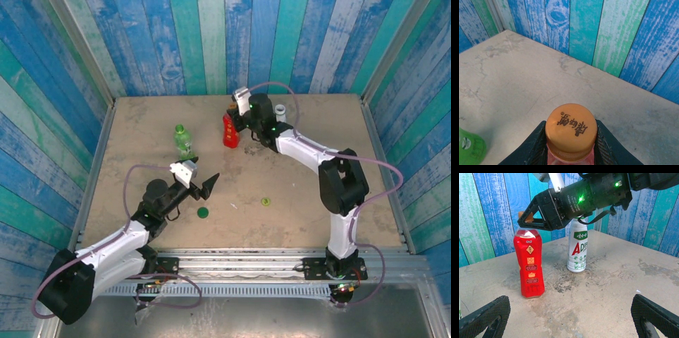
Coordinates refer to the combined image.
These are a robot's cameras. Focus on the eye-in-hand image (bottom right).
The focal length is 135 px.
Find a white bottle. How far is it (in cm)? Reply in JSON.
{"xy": [578, 247], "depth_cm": 41.4}
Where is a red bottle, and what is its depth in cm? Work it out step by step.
Position in the image: (529, 264)
Endpoints: (518, 263), (541, 260)
Size in pixels = √((541 - 518)² + (263 - 260)²) = 23 px
Physical size ≈ 5.1 cm
Distance from the camera = focal length × physical size / size in pixels = 135 × 5.1 / 23 = 29.9 cm
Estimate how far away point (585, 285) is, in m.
0.410
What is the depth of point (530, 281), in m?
0.327
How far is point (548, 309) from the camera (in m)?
0.329
